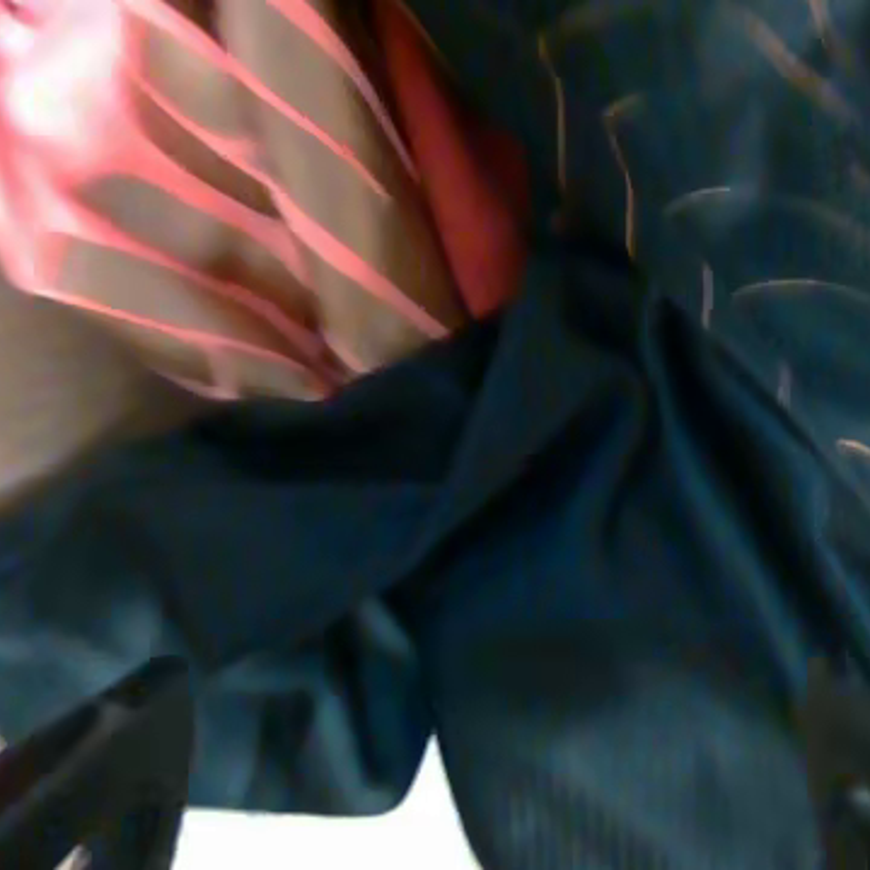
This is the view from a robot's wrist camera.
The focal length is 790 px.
Q1. How long is a straight line from the fingertips to the pink shirt near (x=184, y=218) (millimeters)? A rough figure will do. Return JSON.
A1. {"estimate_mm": 91}

